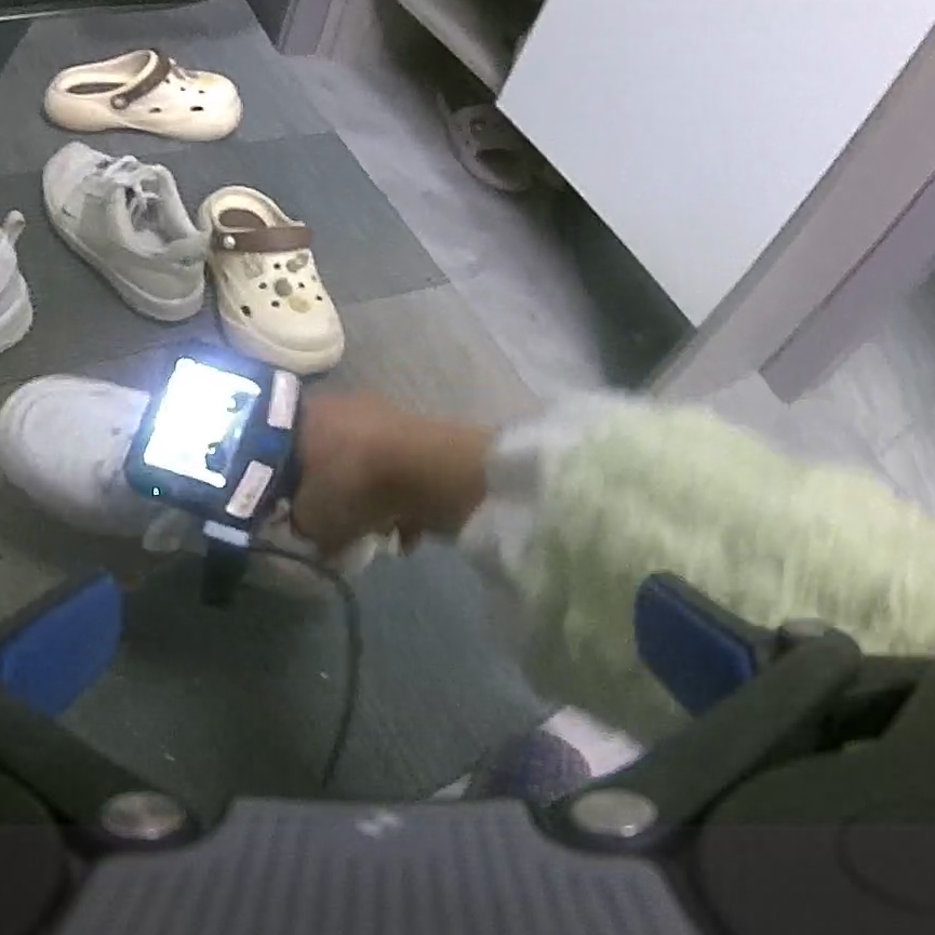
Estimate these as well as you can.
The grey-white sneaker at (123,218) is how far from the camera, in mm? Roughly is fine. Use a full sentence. Along the camera's viewing axis, the grey-white sneaker at (123,218) is 750 millimeters out.
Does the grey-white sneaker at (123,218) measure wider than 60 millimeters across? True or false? True
